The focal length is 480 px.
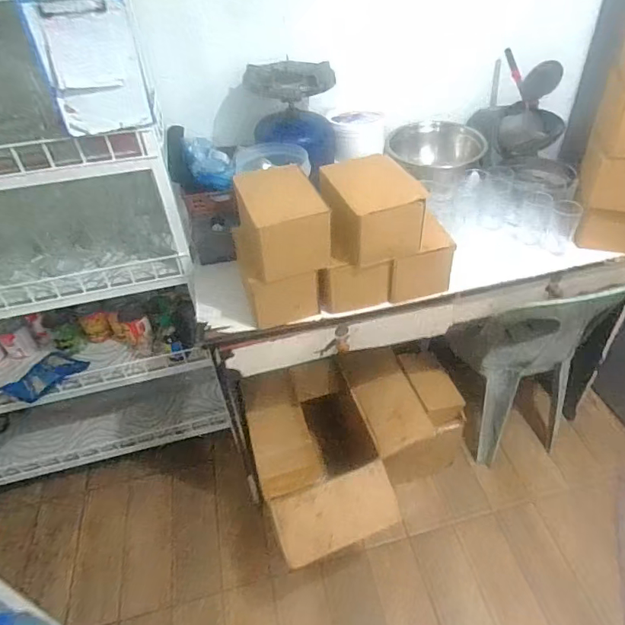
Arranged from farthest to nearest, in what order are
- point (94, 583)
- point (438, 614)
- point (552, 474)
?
point (552, 474) > point (94, 583) > point (438, 614)

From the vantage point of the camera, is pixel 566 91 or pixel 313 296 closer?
pixel 313 296

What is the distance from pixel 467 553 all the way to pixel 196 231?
1209 mm

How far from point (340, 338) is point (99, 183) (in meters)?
0.70

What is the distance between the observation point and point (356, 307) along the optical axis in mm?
1033

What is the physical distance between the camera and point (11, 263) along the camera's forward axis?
127.0cm

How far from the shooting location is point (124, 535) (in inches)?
60.93

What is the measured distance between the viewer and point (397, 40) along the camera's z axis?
1.32 meters

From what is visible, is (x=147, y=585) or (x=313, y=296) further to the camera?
(x=147, y=585)

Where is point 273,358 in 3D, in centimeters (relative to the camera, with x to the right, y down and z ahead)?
(-8.1, 9.6, 104.0)

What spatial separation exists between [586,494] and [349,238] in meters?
1.29

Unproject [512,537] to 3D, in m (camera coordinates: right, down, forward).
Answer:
(0.616, 0.685, 1.466)

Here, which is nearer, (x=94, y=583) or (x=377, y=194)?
(x=377, y=194)

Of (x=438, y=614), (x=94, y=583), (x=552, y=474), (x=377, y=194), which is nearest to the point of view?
(x=377, y=194)

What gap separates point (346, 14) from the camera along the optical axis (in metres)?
1.23

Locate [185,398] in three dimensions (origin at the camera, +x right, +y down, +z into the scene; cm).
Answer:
(-44.0, 29.6, 171.8)

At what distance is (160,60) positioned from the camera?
114.6 cm

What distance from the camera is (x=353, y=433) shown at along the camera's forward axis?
1.26 meters

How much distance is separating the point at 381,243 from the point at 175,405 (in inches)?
43.50

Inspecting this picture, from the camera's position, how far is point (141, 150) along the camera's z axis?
0.96 metres

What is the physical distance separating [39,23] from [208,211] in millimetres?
502

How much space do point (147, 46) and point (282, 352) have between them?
2.560 ft

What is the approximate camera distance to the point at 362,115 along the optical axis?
1314mm
